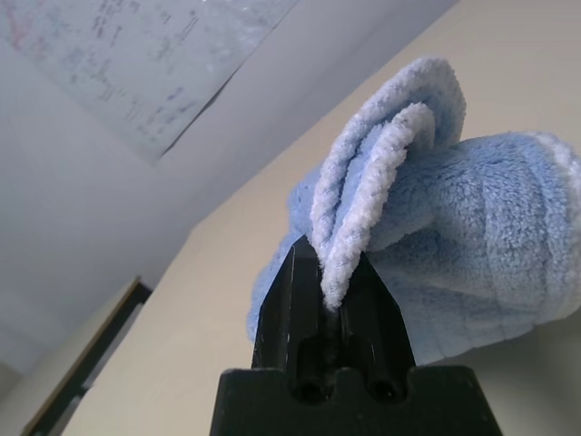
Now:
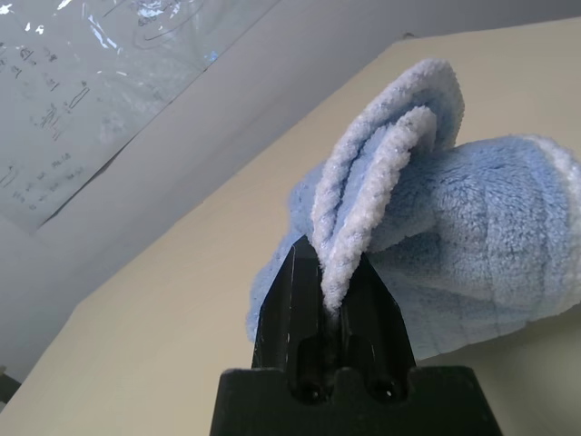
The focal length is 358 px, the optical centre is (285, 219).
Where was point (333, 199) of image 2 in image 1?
moved
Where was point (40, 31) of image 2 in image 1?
out of view
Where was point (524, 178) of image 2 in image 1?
moved
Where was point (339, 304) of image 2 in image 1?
on the gripper
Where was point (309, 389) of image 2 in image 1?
on the gripper
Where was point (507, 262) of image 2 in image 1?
moved
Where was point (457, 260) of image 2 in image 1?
moved
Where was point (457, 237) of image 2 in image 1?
moved
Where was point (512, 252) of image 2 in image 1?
moved
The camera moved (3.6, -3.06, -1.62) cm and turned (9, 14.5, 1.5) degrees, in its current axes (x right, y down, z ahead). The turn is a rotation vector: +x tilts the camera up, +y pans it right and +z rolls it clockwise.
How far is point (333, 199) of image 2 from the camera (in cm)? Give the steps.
Match in image 1: it moved, so can't triangulate
Depth by eye ≈ 10.4 cm
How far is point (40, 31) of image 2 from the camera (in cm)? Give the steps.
Match in image 1: out of view, so can't triangulate
Depth by eye ≈ 81.9 cm
